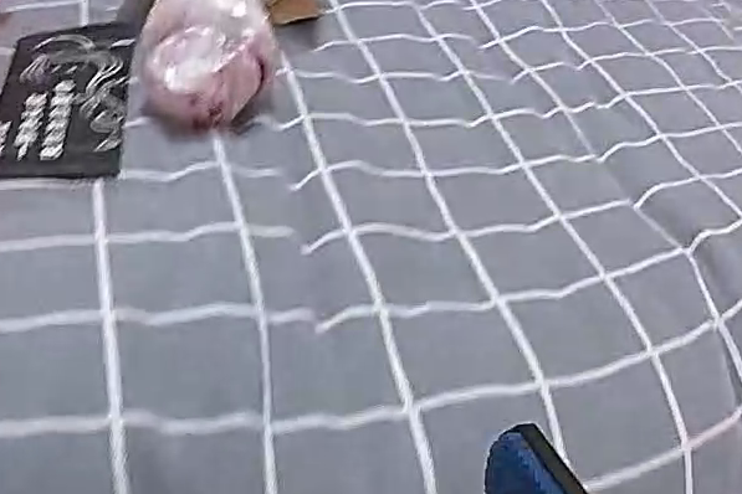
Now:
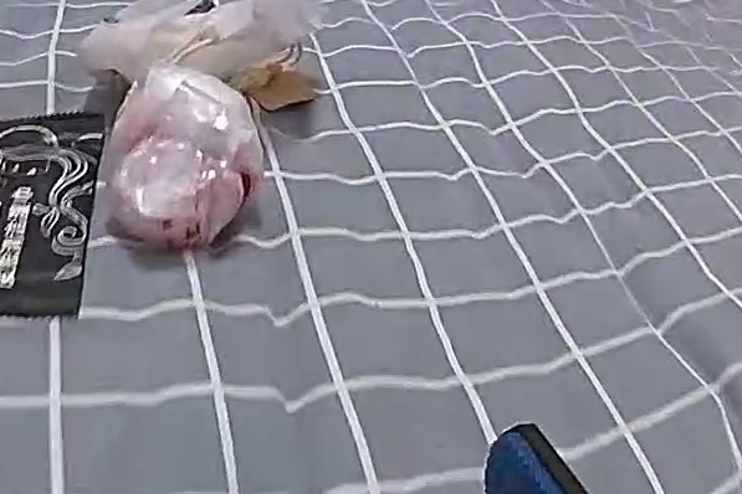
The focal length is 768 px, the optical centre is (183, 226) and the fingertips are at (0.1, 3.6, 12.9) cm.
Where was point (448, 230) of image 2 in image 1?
[442, 119]
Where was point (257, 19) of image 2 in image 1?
out of view
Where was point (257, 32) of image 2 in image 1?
out of view
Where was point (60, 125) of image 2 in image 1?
[95, 33]
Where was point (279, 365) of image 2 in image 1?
[295, 219]
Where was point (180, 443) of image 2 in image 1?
[212, 268]
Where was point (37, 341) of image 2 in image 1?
[83, 198]
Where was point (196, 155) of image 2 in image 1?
[219, 39]
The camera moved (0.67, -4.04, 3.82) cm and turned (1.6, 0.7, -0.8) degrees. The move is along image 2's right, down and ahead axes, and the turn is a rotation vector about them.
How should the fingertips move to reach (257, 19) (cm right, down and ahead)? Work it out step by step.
In image 1: out of view, so can't triangulate
Estimated depth ≈ 29.5 cm
Right of the camera ≈ 2.9 cm
Down from the camera ≈ -8.2 cm
From the fingertips = (right, down, depth) − fingertips = (2.9, -8.2, 29.5) − (0.1, 3.6, 12.9) = (2.8, -11.8, 16.6) cm
Is that point where the fingertips would close? no
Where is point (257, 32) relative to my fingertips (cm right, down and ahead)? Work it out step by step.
In image 1: out of view, so can't triangulate
Estimated depth ≈ 29.7 cm
Right of the camera ≈ 2.9 cm
Down from the camera ≈ -7.7 cm
From the fingertips = (right, down, depth) − fingertips = (2.9, -7.7, 29.7) − (0.1, 3.6, 12.9) = (2.8, -11.3, 16.8) cm
Is that point where the fingertips would close? no
